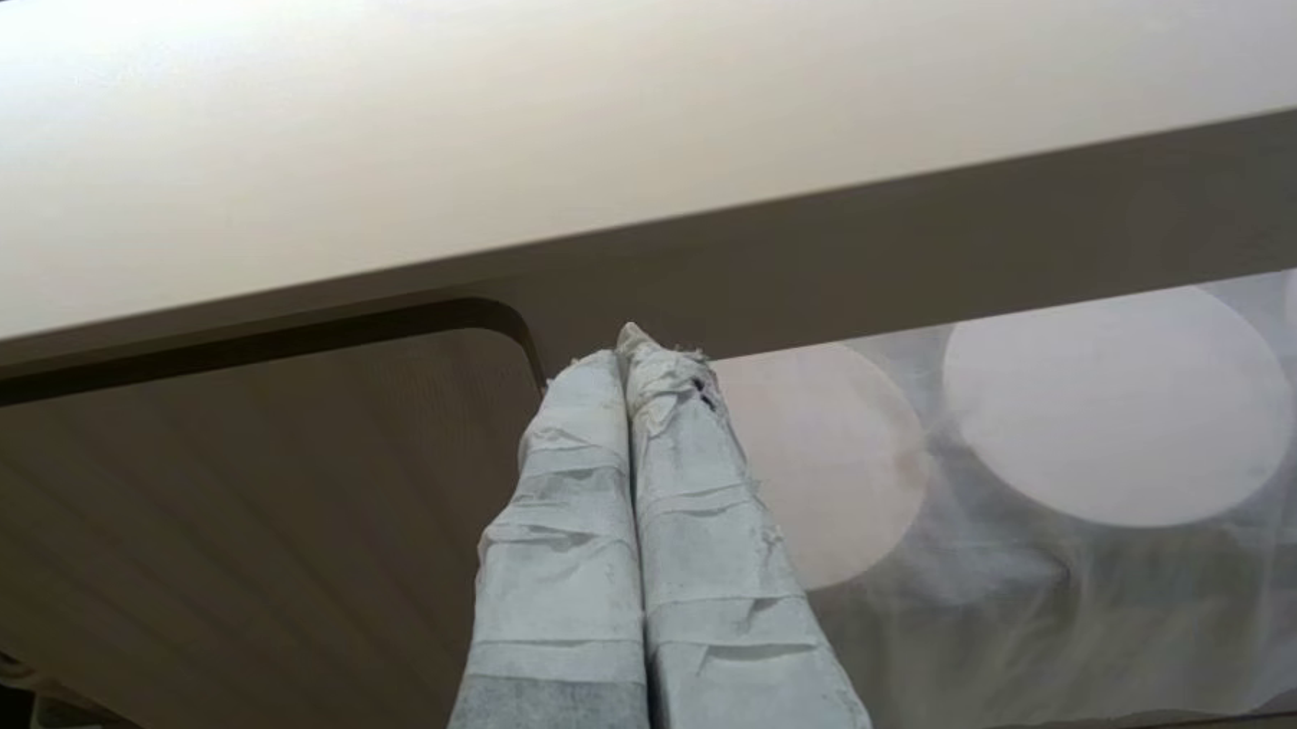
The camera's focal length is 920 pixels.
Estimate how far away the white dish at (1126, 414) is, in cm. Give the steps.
Real size: about 24.4 cm
Edge pixels: (965, 439), (1290, 389)
Size in the image = sqrt((1290 - 965)^2 + (439 - 389)^2) = 329 px
Depth = focal length * real size / size in the image = 920 * 24.4 / 329 = 68.2 cm
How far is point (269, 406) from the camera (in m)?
0.38
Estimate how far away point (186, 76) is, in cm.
43.1
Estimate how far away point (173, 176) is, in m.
0.39
